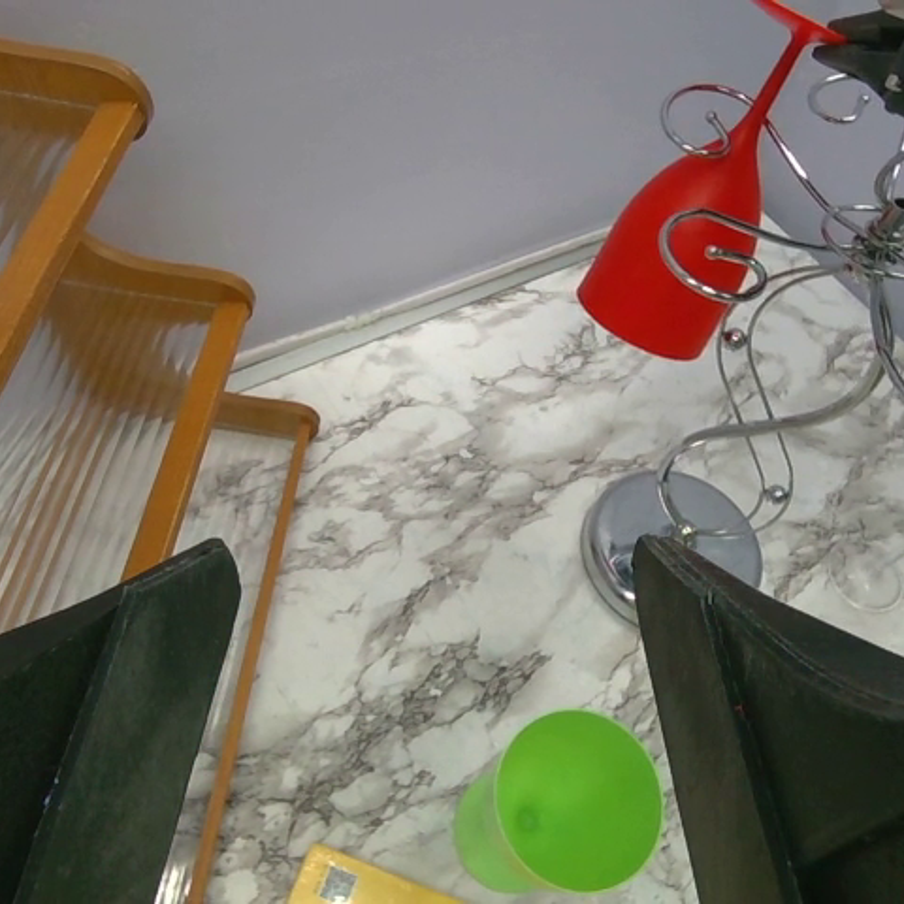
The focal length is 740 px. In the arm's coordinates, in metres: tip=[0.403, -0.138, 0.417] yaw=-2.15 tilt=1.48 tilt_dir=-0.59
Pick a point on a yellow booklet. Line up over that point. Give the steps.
Yellow booklet: pixel (332, 876)
Where the gripper would land: (369, 837)
Gap right in the image ≈ -0.021 m
Gap up in the image ≈ -0.023 m
Image right, in the arm's axes = (cos(yaw), sin(yaw)) = (cos(-2.15), sin(-2.15)) = (-0.547, -0.837)
Image up, in the arm's axes = (-sin(yaw), cos(yaw)) = (0.837, -0.547)
Move = gap right * image right + gap up * image up = -0.021 * (-0.547, -0.837) + (-0.023) * (0.837, -0.547) = (-0.008, 0.030) m
Target = tip + move = (0.403, -0.138) + (-0.008, 0.030) = (0.395, -0.108) m
Distance to move = sqrt((-0.008)^2 + 0.030^2) = 0.031 m
Lined up before the move (within 0.02 m)? 0.031 >= 0.02, so no
